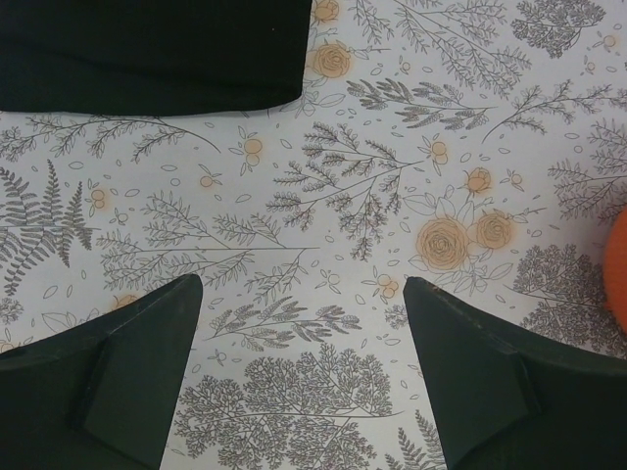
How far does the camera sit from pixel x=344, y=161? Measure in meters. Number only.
0.284
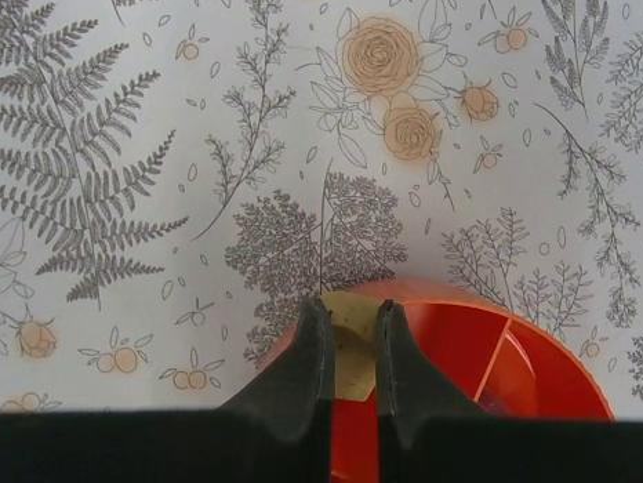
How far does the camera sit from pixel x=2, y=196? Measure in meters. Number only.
0.274
